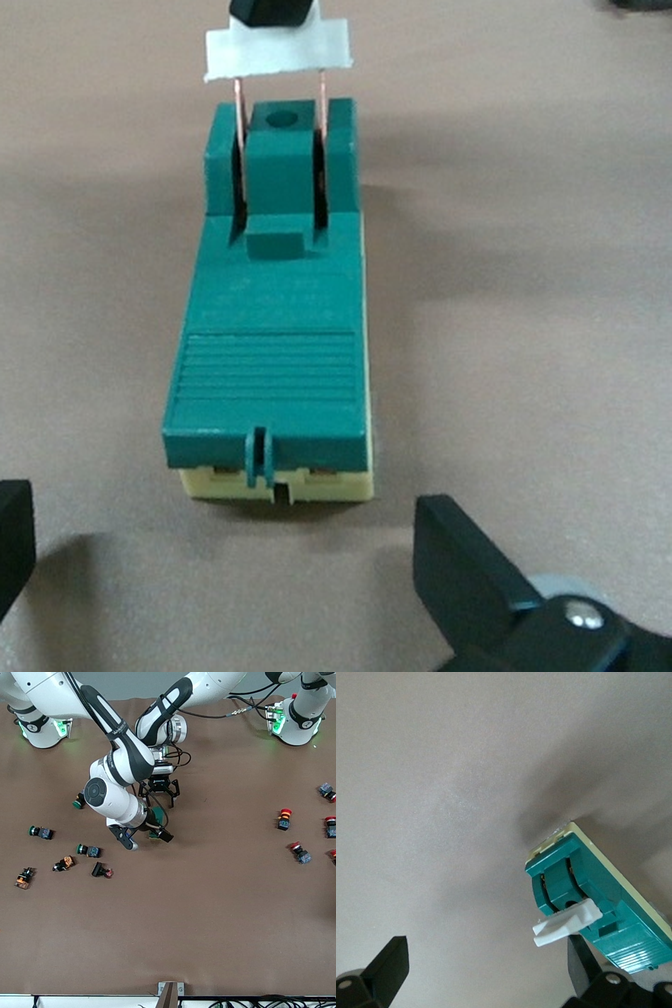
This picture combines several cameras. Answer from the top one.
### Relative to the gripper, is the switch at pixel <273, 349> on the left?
no

